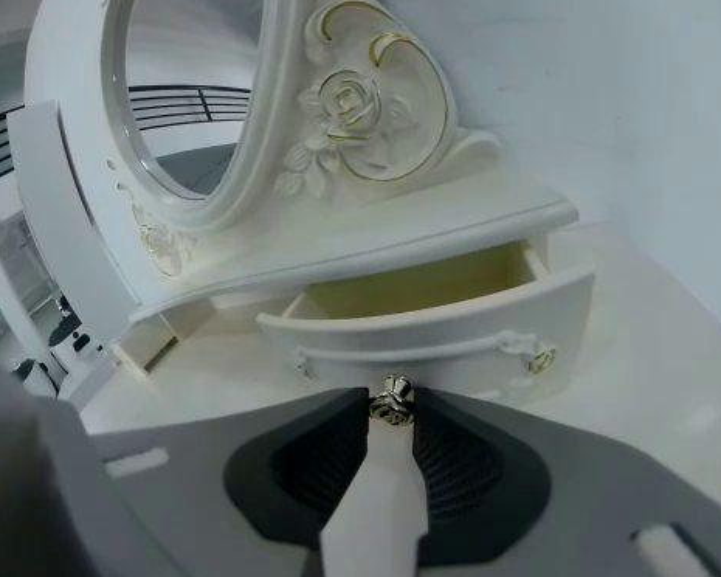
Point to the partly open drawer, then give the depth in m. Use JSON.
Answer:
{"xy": [433, 328], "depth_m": 0.094}

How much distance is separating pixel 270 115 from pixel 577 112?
305 mm

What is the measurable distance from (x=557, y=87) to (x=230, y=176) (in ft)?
1.20

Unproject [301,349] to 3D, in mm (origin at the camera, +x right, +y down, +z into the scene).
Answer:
(-34, 34, 131)

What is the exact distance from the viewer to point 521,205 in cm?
9.2

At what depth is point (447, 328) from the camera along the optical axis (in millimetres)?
93

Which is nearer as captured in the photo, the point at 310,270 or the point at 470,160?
the point at 310,270

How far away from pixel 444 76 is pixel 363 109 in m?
0.07

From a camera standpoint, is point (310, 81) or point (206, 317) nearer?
point (310, 81)

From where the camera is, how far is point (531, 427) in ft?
0.18

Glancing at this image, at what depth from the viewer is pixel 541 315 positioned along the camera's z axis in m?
0.08

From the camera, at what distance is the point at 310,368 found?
0.14 metres

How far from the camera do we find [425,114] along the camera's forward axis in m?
0.17

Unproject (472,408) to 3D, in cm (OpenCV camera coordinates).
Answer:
(4.0, 4.5, 7.4)

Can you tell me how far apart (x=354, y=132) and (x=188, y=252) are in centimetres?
40.0

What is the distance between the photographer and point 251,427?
0.07m

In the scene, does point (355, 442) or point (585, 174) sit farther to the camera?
point (585, 174)

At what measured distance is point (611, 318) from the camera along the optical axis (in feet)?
0.35
